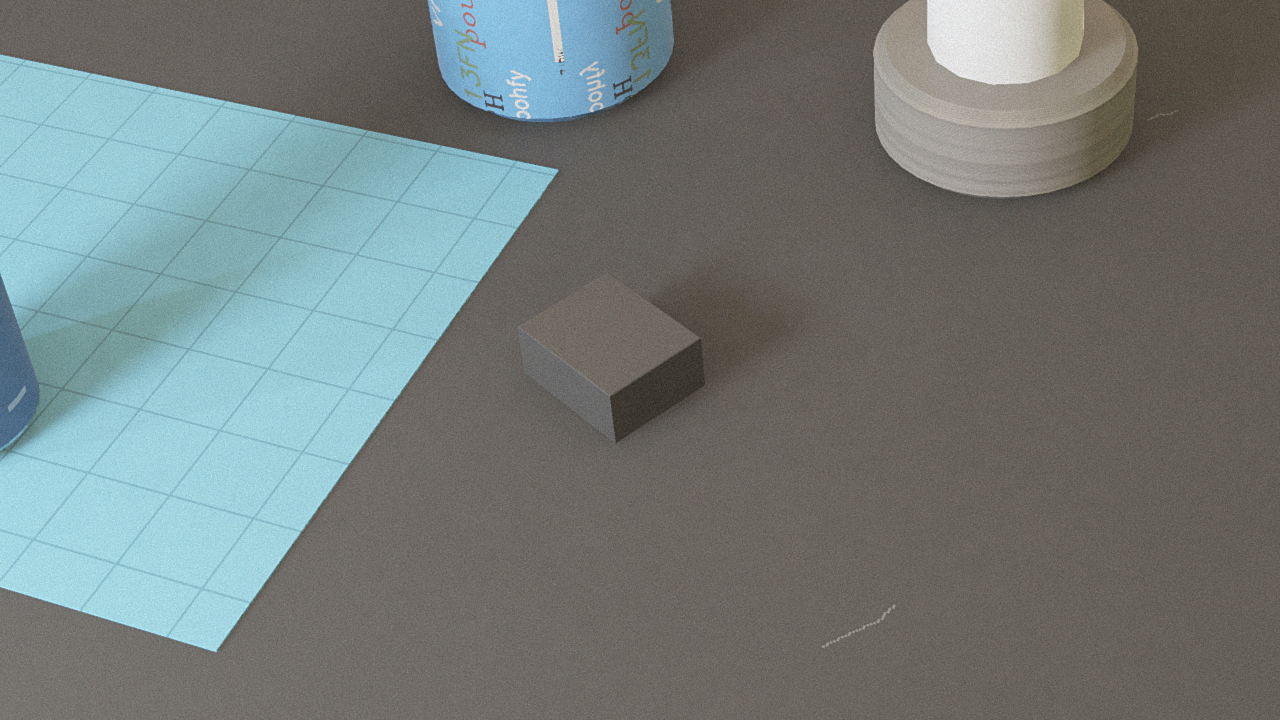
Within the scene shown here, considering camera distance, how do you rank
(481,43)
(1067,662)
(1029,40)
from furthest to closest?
(481,43), (1029,40), (1067,662)

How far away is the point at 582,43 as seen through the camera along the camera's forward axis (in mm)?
779

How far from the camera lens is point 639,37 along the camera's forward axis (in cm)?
79.2

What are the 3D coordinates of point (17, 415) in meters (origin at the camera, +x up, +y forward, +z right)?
(-0.016, 0.701, -0.184)

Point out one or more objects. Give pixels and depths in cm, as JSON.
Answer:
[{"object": "block", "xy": [612, 356], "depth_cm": 68.7}]

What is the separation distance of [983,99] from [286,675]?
28.1 centimetres

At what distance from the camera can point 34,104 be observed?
83.8 cm

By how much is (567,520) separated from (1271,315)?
22.0 cm

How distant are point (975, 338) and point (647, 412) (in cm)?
10.2

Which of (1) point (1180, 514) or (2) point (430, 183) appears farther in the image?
(2) point (430, 183)

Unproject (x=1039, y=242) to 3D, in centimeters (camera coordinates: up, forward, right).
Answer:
(3.7, 73.8, 12.5)

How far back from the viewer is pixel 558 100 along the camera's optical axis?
2.600 feet

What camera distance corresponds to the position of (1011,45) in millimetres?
732

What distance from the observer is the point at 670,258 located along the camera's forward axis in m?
0.75

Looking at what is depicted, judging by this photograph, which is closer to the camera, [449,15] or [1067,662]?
[1067,662]

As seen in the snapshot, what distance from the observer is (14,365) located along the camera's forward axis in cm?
69.5

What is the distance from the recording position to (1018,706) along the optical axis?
0.60 meters
